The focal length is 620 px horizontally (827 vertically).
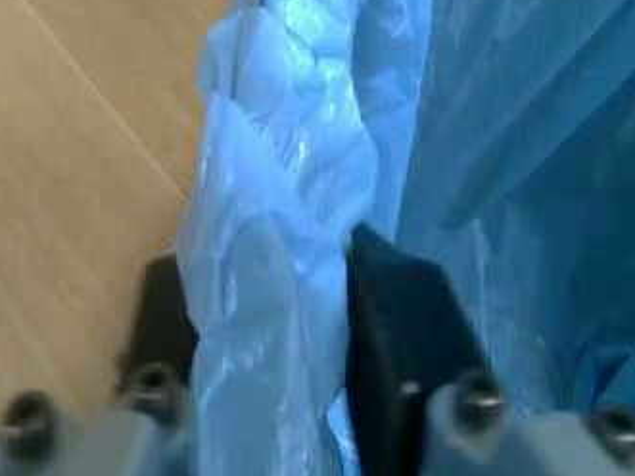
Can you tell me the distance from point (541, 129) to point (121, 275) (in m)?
0.203

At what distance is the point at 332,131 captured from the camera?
4.50 inches

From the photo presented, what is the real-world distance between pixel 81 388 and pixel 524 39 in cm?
22.8

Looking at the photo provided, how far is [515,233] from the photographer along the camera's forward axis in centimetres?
27.9

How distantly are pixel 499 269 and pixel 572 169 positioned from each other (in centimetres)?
5.1

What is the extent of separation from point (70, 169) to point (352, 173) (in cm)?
25.2

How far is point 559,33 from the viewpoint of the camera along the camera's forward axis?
0.693 ft

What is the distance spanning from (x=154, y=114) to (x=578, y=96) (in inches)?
8.38

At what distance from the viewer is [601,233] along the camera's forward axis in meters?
0.257

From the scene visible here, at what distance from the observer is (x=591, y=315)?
0.909 feet

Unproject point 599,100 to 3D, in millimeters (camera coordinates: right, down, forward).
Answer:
(94, -35, 224)

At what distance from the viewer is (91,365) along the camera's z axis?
0.987 feet

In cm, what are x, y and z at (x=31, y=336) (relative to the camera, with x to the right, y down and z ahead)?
(-14.6, 3.8, 30.0)

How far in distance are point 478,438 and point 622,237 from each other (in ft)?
0.625

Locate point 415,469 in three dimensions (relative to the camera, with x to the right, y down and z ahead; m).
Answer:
(0.014, 0.026, 0.095)

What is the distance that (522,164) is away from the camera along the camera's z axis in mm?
252

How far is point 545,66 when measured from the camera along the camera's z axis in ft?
0.719

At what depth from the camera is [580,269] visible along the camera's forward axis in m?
0.271
